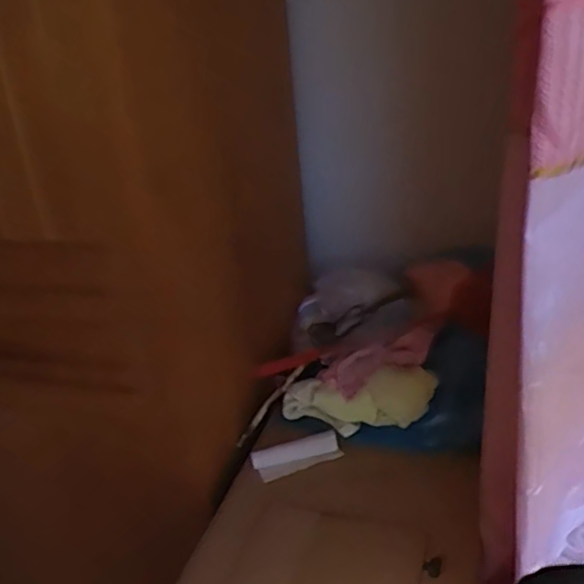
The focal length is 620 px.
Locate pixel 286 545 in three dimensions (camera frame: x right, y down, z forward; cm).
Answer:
(-0.7, 37.1, 90.8)

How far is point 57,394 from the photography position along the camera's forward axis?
1115mm

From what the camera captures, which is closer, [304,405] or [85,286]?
[85,286]

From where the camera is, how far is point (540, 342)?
23.04 inches

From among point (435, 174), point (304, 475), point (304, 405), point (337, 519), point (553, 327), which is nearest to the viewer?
point (553, 327)

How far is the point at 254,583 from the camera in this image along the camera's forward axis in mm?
886

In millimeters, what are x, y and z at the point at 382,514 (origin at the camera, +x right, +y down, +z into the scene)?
(134, 332, 923)

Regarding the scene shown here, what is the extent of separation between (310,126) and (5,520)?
1.045m

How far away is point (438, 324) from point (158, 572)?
34.21 inches

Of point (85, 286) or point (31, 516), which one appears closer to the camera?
point (85, 286)

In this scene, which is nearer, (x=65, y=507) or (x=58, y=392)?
(x=58, y=392)

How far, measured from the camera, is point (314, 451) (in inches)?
42.08

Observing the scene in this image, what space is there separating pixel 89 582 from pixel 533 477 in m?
1.128

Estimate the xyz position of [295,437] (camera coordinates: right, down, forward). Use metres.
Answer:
(0.006, 0.267, 1.142)

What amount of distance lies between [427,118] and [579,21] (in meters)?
0.779

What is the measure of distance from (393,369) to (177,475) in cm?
54.6

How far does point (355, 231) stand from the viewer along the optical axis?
1277 millimetres

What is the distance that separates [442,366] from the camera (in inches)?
43.49

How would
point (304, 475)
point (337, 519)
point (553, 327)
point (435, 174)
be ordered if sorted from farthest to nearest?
point (435, 174)
point (304, 475)
point (337, 519)
point (553, 327)

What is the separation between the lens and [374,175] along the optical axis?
1.294 metres

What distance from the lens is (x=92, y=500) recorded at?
4.250ft

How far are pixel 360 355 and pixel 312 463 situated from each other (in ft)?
0.661

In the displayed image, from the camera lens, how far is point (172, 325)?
1.102 metres
